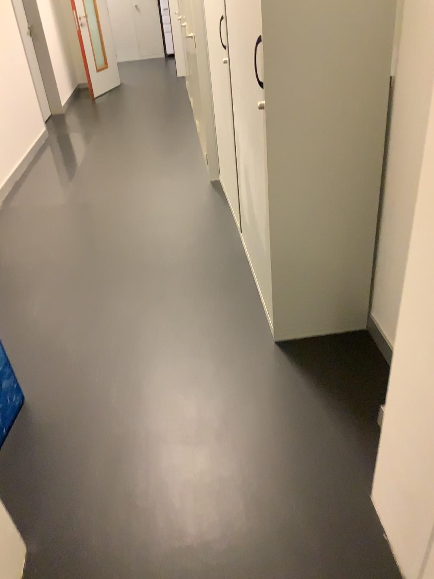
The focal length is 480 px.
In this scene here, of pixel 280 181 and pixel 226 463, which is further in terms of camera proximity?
pixel 280 181

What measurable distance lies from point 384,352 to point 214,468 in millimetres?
789

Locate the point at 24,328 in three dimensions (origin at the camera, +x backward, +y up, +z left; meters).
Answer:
(-2.27, -0.21, 0.90)

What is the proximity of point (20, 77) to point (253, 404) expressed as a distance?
156 inches

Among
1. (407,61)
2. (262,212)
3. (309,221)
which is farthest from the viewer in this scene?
(262,212)

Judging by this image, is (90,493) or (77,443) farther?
(77,443)

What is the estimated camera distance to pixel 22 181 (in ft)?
13.3

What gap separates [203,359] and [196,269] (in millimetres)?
719

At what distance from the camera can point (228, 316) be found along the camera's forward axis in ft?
7.27

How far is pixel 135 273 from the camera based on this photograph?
2602mm

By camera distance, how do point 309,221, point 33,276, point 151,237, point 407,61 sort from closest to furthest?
point 407,61 → point 309,221 → point 33,276 → point 151,237

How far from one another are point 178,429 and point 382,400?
73 cm

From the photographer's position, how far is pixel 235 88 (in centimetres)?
211

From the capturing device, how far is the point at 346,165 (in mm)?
1673

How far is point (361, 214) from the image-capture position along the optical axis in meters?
1.79

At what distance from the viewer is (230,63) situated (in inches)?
85.4

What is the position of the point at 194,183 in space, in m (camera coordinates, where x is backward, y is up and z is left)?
(-3.68, 0.76, 0.17)

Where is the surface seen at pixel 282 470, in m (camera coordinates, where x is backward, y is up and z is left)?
(-1.51, -0.59, -0.21)

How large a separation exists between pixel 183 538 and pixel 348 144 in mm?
1334

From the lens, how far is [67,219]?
10.9 ft

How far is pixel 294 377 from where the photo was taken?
1851 mm

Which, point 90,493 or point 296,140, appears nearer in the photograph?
point 90,493

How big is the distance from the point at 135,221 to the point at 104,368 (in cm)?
140
